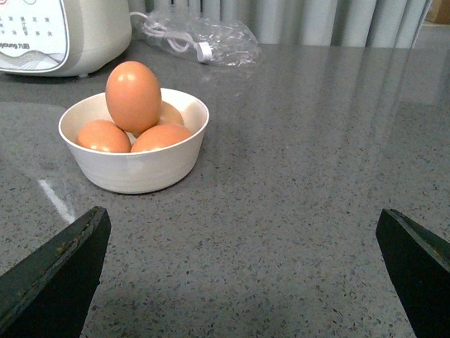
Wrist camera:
With sorted(objs, key=lambda o: o.x), would the egg at (x=132, y=96) appear after or before a detection at the image's centre column?
before

To drag the white bowl at (x=136, y=167) away from the centre of the photo, which way should it be pulled, left or right?
left

Would the centre of the photo get closer to the egg at (x=132, y=96) if the egg at (x=132, y=96) were nudged slightly rightward?
yes

